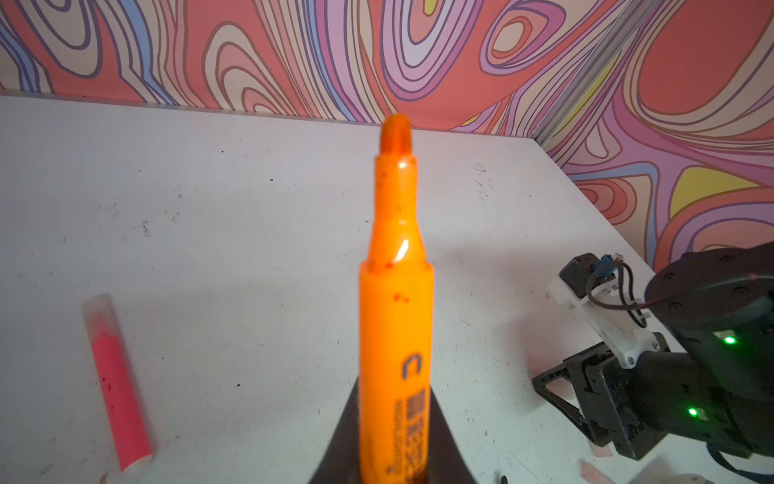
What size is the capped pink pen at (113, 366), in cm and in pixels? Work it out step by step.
True span ≈ 13.7 cm
Opposite edges: (96, 296), (138, 463)
Span in pixels = sqrt((138 - 96)^2 + (463 - 296)^2) = 172 px
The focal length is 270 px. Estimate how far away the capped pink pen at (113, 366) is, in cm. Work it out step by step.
Depth = focal length * true span / span in pixels = 270 * 13.7 / 172 = 21.5 cm
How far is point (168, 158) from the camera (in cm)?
34.3
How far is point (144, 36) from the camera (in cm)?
35.7
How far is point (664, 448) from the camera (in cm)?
31.8
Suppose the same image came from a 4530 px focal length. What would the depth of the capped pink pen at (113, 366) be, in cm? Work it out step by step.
Depth = focal length * true span / span in pixels = 4530 * 13.7 / 172 = 360.8 cm
